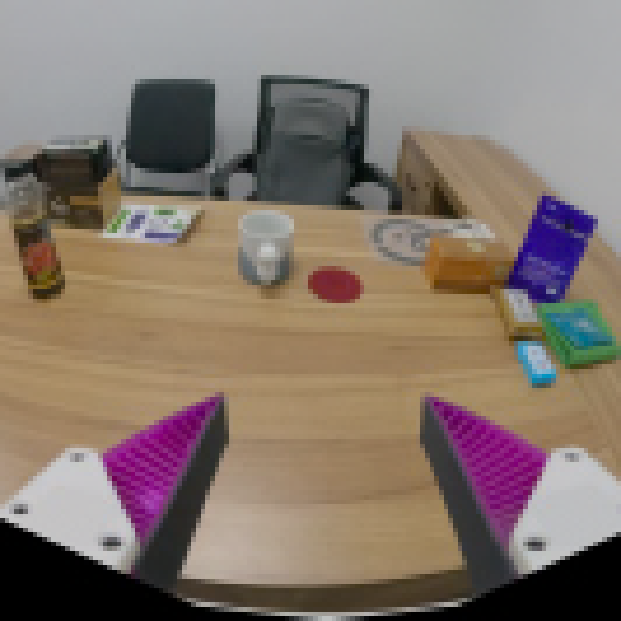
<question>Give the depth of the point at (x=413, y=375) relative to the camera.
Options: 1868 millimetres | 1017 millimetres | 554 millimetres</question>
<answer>554 millimetres</answer>
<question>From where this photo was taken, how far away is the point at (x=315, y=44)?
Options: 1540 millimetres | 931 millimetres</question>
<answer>1540 millimetres</answer>
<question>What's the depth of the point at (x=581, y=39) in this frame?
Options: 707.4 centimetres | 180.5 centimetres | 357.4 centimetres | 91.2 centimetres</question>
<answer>91.2 centimetres</answer>
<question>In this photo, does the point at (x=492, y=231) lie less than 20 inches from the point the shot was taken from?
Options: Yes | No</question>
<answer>No</answer>
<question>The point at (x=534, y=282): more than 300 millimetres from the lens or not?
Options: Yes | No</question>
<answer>Yes</answer>
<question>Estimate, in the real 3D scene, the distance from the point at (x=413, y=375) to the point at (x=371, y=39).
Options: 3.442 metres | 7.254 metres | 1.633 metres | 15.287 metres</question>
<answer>1.633 metres</answer>
